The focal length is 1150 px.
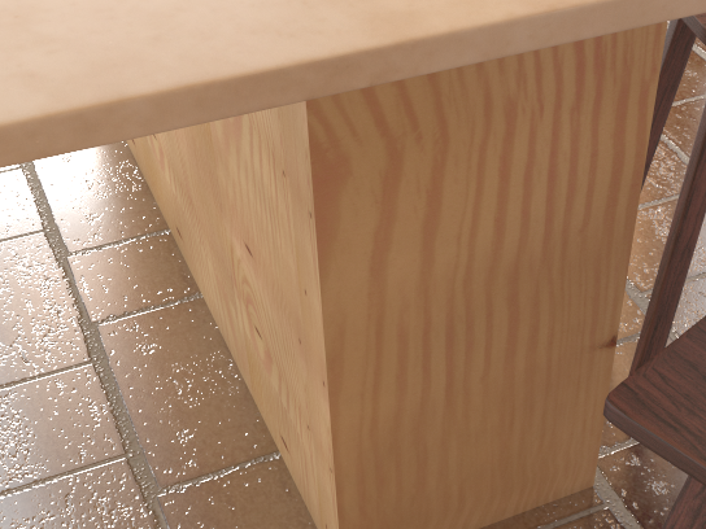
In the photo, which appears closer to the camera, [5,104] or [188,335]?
[5,104]

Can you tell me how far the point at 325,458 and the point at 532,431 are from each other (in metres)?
0.39

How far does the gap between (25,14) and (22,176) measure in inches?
83.5

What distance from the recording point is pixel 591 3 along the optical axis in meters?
1.10

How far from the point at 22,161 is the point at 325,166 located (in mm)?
603

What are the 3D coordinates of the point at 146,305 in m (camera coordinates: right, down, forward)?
(-0.48, 0.10, 2.72)

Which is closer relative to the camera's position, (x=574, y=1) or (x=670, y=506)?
(x=574, y=1)

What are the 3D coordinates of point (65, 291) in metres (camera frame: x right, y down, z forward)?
(-0.67, 0.07, 2.77)

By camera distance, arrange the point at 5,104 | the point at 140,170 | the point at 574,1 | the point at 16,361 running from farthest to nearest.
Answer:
the point at 140,170 → the point at 16,361 → the point at 574,1 → the point at 5,104

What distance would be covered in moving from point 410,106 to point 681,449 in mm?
595

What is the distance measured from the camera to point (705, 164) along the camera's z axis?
7.02ft

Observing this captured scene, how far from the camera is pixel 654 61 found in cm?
164

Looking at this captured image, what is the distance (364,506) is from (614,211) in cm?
67

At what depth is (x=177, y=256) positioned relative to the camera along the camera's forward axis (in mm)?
2860

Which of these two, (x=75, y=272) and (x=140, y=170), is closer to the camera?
(x=75, y=272)

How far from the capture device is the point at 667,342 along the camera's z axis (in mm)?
2551

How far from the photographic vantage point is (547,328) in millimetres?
1897

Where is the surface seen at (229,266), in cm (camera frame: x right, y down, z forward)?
(-24, 1, 230)

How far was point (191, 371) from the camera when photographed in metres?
2.54

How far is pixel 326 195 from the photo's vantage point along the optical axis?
156 centimetres

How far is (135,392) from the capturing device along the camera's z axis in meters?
2.50

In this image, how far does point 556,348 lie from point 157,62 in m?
1.09

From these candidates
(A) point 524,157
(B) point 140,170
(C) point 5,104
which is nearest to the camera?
(C) point 5,104
